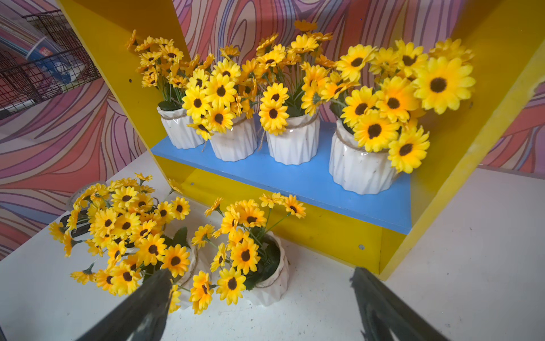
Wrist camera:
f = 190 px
The white pot at (292, 147) is approximately 0.085 metres in width.
Of the blue board and the sunflower pot at (362, 171), the one with the larger depth is the blue board.
